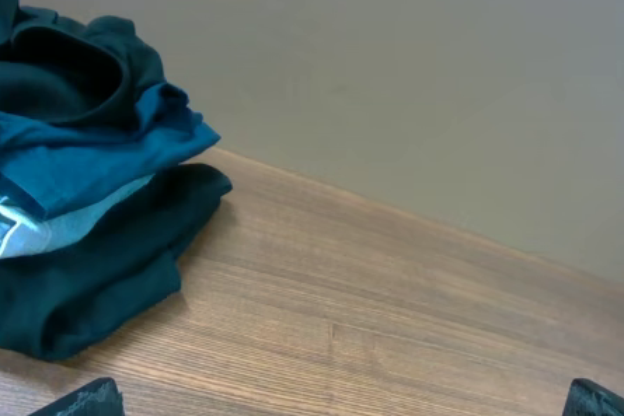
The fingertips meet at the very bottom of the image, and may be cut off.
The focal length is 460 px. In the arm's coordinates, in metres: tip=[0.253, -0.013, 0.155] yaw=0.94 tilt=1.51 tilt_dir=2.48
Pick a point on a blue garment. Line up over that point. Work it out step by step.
Blue garment: at (55, 167)
Going straight down, the gripper lands: below the picture
Gap right in the picture ≈ -0.149 m
Gap up in the picture ≈ 0.181 m
Picture right, in the arm's axes = (cos(yaw), sin(yaw)) = (cos(0.94), sin(0.94)) = (0.590, 0.808)
Picture up, in the arm's axes = (-sin(yaw), cos(yaw)) = (-0.808, 0.590)
Move = gap right × picture right + gap up × picture up = -0.149 × (0.590, 0.808) + 0.181 × (-0.808, 0.590) = (-0.234, -0.014) m
Goal = tip + move = (0.253, -0.013) + (-0.234, -0.014) = (0.019, -0.027) m
Distance to move = √((-0.234)² + (-0.014)²) = 0.234 m
Lined up to begin with (within 0.02 m)? 0.234 ≥ 0.02, so no
